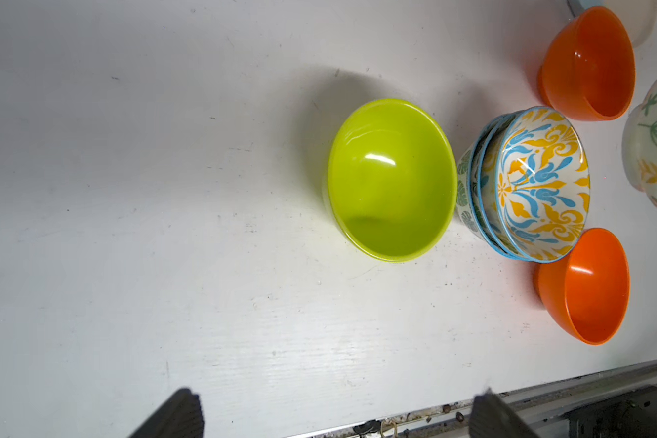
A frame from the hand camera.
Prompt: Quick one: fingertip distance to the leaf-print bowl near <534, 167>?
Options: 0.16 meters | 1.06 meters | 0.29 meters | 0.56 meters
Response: 0.29 meters

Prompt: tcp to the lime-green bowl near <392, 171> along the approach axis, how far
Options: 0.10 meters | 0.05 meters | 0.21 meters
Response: 0.21 meters

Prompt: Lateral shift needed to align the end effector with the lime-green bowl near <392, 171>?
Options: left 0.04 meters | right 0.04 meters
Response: right 0.04 meters

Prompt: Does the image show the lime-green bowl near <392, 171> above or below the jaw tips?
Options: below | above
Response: above

